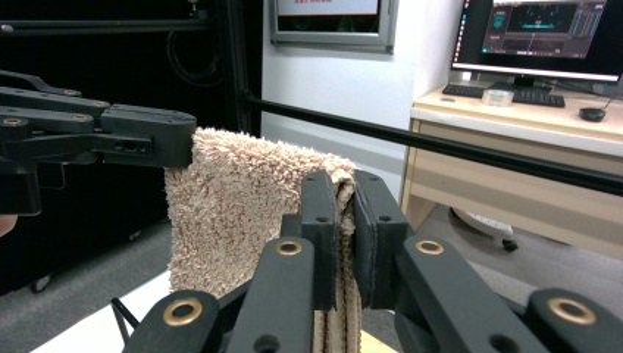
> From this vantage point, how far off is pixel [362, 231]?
~8.7 centimeters
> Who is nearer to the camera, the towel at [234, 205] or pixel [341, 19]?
the towel at [234, 205]
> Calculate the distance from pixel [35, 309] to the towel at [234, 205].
~162.8 centimeters
